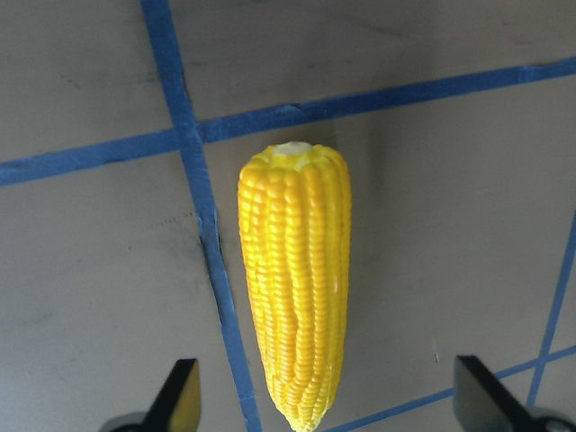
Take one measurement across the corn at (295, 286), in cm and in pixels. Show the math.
Physical size ~ 4.7 cm
Edges: (247, 286), (347, 286)
Size in pixels = 347 - 247 = 100 px
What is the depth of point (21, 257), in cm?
19.0
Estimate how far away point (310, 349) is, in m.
0.202
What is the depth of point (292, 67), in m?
0.185
